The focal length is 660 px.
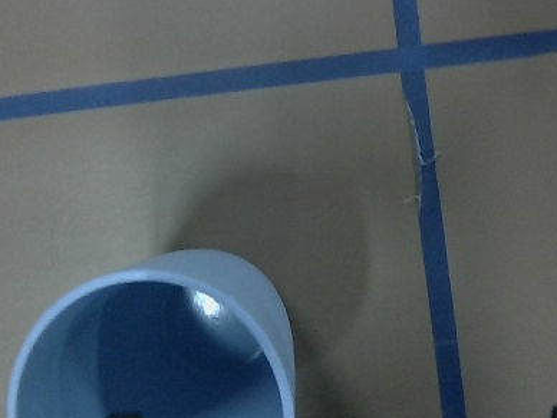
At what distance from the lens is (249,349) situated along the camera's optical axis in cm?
25.2

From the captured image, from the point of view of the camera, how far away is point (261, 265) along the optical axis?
0.243 meters

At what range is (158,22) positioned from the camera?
237 mm

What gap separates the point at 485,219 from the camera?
235mm

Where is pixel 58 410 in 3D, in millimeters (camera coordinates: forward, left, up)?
(192, 62, -57)

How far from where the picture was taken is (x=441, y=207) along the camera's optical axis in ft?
0.777

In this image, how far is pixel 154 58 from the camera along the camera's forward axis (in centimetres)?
23.8

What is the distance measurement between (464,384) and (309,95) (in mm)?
118

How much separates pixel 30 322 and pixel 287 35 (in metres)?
0.144

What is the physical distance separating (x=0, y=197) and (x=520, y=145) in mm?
190

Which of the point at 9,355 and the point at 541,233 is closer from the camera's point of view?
the point at 541,233

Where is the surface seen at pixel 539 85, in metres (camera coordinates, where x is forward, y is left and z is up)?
(0.230, -0.091, 0.043)

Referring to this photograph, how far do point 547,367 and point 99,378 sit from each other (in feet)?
0.514

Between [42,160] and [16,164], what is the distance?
0.010 metres

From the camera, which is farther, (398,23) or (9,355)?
(9,355)

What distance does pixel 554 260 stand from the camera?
236 millimetres

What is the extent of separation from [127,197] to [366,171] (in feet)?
0.289

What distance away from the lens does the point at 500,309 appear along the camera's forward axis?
23.9 centimetres

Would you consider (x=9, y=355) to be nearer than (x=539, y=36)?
No

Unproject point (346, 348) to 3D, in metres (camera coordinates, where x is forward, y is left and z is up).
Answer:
(0.244, -0.025, -0.051)

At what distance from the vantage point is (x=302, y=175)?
238 millimetres
